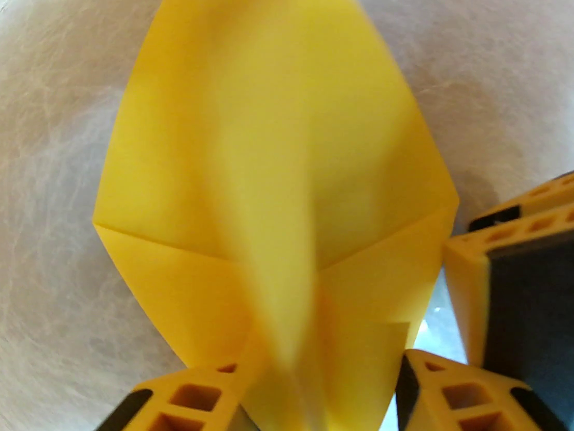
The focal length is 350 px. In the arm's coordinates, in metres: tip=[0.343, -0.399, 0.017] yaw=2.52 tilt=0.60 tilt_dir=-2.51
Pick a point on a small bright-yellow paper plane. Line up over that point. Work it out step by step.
Small bright-yellow paper plane: at (276, 207)
Where the gripper would land: (301, 344)
Offset right in the image ≈ -0.007 m
Offset up in the image ≈ 0.041 m
Image right, in the arm's axes = (cos(yaw), sin(yaw)) = (cos(2.52), sin(2.52)) = (-0.813, 0.582)
Image up, in the arm's axes = (-sin(yaw), cos(yaw)) = (-0.582, -0.813)
Move = offset right × image right + offset up × image up = -0.007 × (-0.813, 0.582) + 0.041 × (-0.582, -0.813) = (-0.018, -0.037) m
Goal = tip + move = (0.343, -0.399) + (-0.018, -0.037) = (0.325, -0.436) m
Length of the move = √((-0.018)² + (-0.037)²) = 0.041 m
Lined up before moving (within 0.02 m)? 0.041 ≥ 0.02, so no
